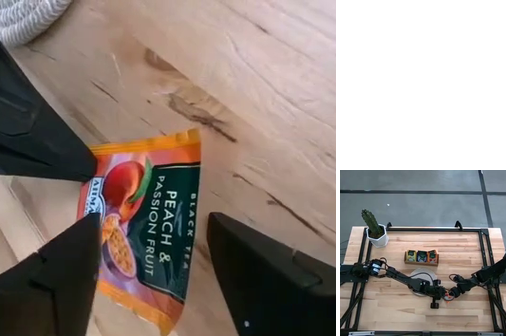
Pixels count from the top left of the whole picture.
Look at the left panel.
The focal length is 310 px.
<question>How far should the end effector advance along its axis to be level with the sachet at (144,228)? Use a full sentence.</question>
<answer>The fingertips would draw level with the sachet at (144,228) after a forward move of 0.4in.</answer>
